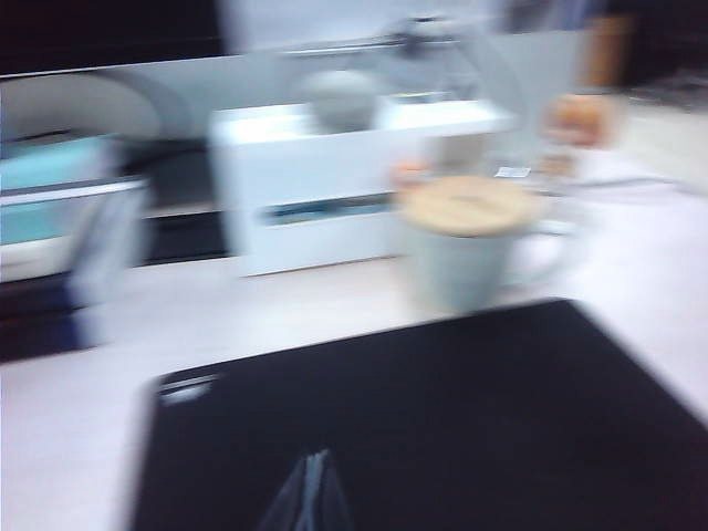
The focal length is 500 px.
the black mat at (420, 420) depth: 11.8 inches
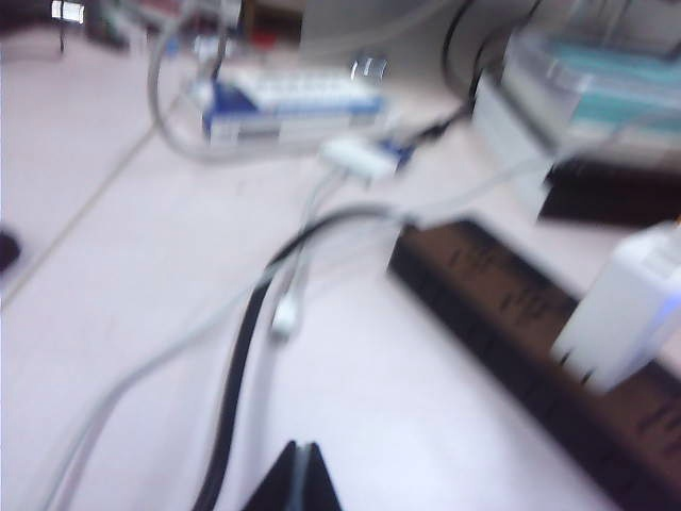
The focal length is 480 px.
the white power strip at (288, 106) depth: 18.1 inches
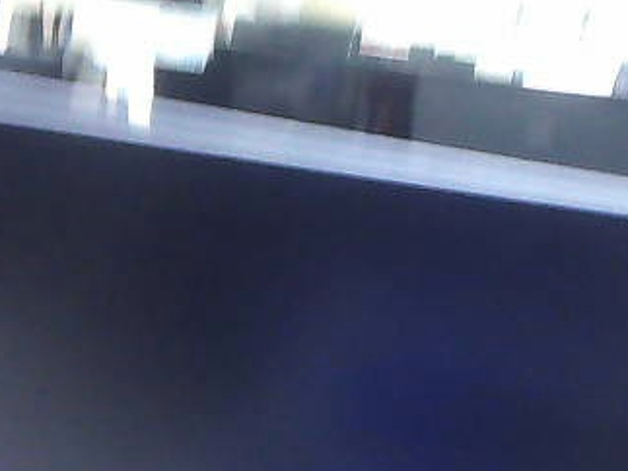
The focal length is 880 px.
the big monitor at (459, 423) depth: 18.5 inches
